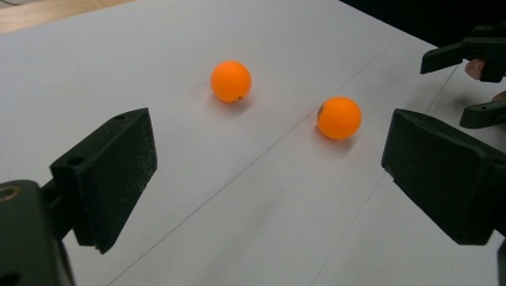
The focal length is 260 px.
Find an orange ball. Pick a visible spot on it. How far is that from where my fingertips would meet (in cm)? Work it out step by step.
Where the fingertips would meet: pixel (264, 131), depth ~ 10.8 cm
Orange ball: pixel (339, 116), depth ~ 22.9 cm
Ahead = object depth - fingertip depth = 22.9 - 10.8 = 12.1 cm
Right of the fingertips ~ 7.2 cm
Down from the fingertips ~ -1.9 cm
Distance = sqrt(ahead**2 + right**2 + down**2) = sqrt(12.1**2 + 7.2**2 + (-1.9)**2) = 14.2 cm
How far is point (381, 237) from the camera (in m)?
0.200
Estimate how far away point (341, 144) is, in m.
0.254
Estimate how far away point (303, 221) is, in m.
0.198
